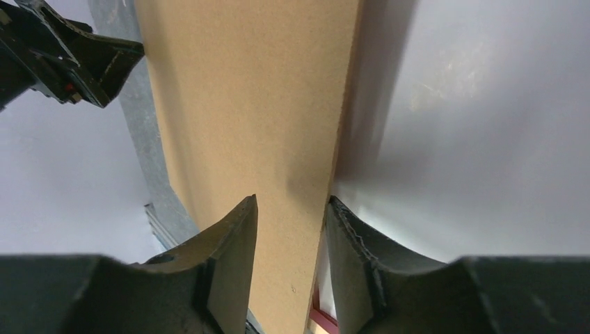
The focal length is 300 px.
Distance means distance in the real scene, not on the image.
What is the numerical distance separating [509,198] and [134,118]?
505 millimetres

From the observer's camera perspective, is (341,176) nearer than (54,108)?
Yes

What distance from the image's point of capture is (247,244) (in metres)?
0.115

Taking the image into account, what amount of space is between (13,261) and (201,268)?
3.3cm

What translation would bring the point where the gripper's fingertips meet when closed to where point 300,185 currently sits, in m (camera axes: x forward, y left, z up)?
(0.015, -0.006, 0.007)

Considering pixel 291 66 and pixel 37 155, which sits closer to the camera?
pixel 291 66

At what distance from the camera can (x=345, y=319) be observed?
3.43 inches

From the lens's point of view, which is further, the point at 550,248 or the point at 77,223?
the point at 77,223

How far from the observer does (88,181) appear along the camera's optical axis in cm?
60.0

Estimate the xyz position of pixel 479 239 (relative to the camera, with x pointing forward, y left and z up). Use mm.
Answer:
(118, -74, -28)

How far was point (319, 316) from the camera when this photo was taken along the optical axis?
0.209 meters

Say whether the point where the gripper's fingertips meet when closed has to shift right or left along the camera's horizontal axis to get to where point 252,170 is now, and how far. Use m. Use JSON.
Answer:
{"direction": "left", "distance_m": 0.026}

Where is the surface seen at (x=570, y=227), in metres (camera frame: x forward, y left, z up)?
(0.094, -0.088, -0.019)

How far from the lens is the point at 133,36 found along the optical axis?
351mm

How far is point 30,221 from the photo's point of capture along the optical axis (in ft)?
1.819

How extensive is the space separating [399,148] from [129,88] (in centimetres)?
43.8

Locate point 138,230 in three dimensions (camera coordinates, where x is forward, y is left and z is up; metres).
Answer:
(0.696, 0.362, -0.146)

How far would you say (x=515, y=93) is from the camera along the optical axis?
94 millimetres

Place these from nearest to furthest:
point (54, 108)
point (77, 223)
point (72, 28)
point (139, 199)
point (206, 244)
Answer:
point (206, 244) → point (72, 28) → point (54, 108) → point (77, 223) → point (139, 199)

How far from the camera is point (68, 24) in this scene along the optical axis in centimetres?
23.8

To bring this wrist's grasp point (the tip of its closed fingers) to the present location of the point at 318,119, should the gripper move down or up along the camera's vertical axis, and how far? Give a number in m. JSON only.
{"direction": "up", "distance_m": 0.039}

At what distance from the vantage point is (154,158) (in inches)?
18.59

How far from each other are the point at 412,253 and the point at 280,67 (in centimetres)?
10.7

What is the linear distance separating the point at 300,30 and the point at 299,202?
3.47 inches

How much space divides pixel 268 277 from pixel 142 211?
21.96 inches

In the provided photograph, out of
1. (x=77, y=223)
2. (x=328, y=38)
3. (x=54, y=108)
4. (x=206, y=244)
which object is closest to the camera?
(x=206, y=244)

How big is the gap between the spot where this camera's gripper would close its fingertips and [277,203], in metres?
0.043
